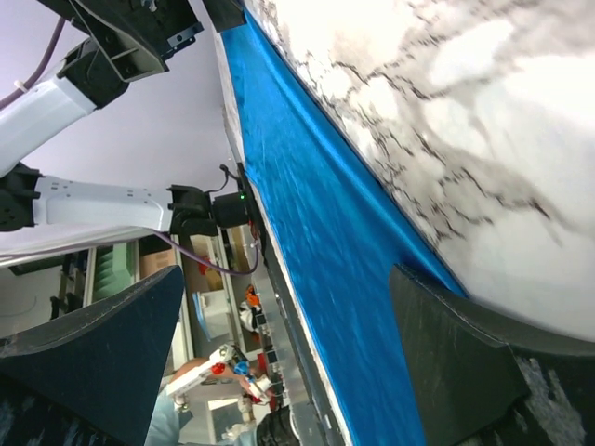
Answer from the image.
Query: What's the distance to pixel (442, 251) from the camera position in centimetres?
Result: About 11.8 cm.
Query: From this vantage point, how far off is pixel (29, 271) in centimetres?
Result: About 295.2 cm.
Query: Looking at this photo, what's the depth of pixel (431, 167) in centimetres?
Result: About 11.4 cm.
